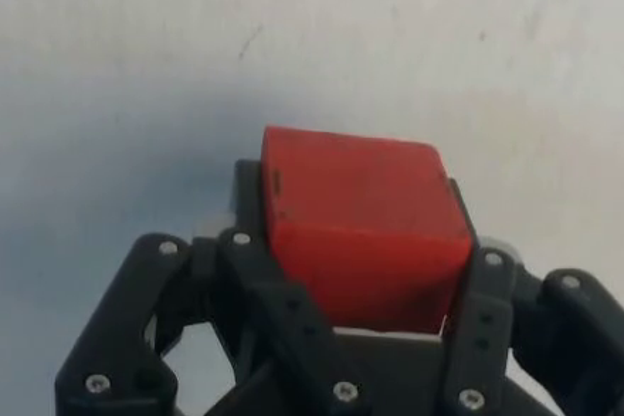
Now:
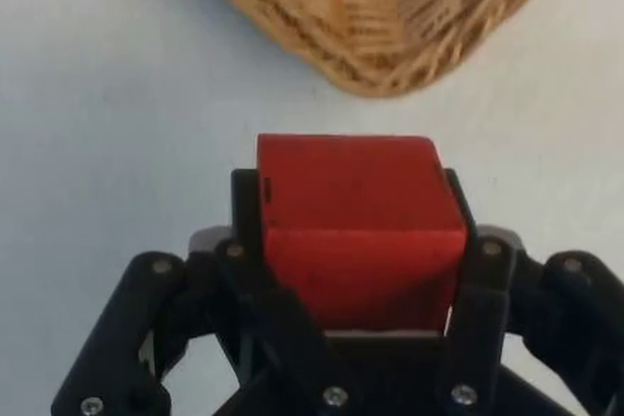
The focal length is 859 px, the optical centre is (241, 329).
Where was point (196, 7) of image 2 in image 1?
out of view
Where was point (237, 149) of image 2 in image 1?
out of view
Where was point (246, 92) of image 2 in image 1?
out of view
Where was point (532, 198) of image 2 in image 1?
out of view
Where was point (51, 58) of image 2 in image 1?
out of view
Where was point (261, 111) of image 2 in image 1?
out of view
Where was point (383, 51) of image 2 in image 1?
out of view
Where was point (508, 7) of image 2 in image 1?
out of view
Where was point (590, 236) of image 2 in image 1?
out of view
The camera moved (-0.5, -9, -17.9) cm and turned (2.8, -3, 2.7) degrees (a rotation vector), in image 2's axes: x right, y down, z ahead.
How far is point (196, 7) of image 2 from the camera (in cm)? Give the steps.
Match in image 1: out of view, so can't triangulate
Estimated depth ≈ 37.6 cm
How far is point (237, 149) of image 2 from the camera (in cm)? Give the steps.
Match in image 1: out of view, so can't triangulate
Estimated depth ≈ 41.7 cm
